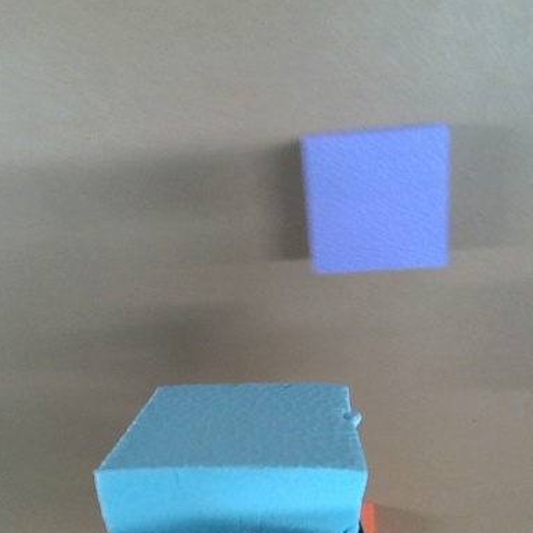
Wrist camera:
- distance camera to the blue block at (237, 530) (centimeters): 11.3
- width (the purple block at (377, 200)) (centimeters): 5.8
- the purple block at (377, 200) camera distance (centimeters): 22.0
